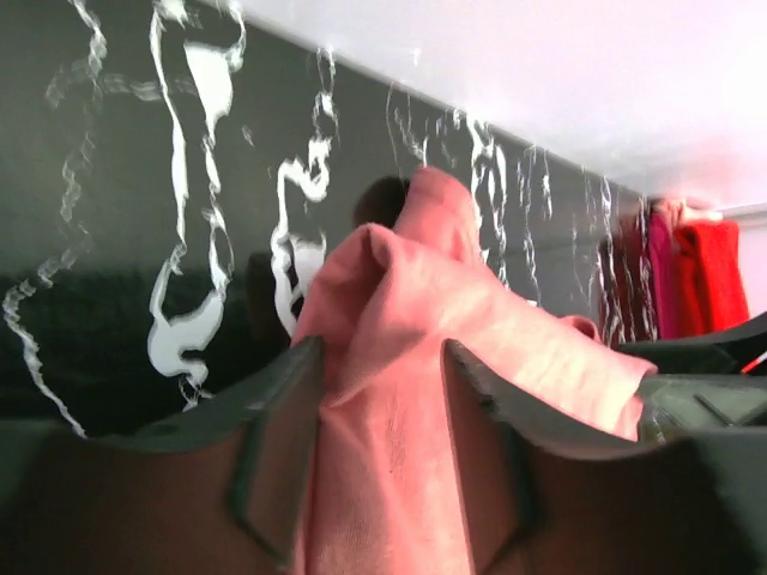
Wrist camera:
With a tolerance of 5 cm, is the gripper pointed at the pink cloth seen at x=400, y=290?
Yes.
